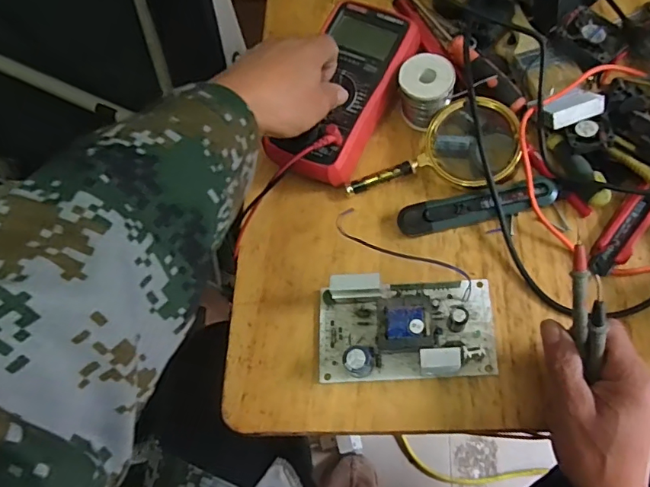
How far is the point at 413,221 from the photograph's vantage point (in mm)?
440

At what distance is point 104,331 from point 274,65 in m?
0.23

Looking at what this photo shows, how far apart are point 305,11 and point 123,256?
0.43m

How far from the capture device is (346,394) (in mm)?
407

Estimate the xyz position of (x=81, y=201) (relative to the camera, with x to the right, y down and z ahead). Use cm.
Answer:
(-11.7, -2.0, 26.7)

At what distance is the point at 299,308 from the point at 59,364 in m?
0.22

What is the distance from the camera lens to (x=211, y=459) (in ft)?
1.82

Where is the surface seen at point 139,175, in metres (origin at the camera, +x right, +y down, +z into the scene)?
(-0.099, -0.036, 0.292)

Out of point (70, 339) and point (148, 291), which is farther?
point (148, 291)

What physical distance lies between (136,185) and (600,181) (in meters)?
0.37

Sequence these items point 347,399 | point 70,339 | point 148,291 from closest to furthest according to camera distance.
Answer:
point 70,339, point 148,291, point 347,399

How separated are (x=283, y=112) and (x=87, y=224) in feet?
0.57

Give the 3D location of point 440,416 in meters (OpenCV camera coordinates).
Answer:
(0.097, 0.145, 0.388)

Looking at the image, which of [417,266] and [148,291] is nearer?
[148,291]

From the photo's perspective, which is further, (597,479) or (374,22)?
(374,22)

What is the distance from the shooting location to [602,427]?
29.5 centimetres

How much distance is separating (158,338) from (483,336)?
25.4 centimetres

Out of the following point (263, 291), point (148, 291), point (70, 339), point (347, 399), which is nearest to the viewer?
point (70, 339)

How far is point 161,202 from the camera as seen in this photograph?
301mm

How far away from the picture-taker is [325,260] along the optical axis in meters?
0.46

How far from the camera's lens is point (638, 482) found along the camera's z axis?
295 millimetres

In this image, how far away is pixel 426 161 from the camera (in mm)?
455

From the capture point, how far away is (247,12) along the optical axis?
2.544 ft
